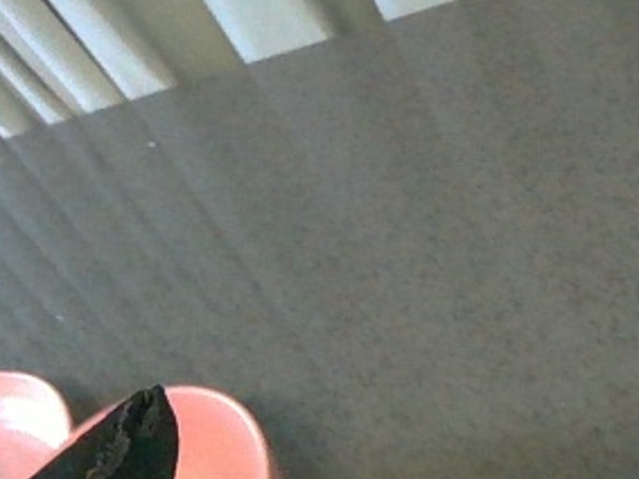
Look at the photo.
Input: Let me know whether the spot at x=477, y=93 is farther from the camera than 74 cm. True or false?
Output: False.
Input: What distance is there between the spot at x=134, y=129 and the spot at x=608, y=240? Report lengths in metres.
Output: That's roughly 0.436 m.
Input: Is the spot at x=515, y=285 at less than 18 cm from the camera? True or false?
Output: False.
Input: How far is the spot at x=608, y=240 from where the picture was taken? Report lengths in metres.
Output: Depth: 0.417 m.
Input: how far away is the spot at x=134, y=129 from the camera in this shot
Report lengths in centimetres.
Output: 73.7 cm or so.
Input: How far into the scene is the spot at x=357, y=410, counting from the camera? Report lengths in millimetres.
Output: 417 mm or so.
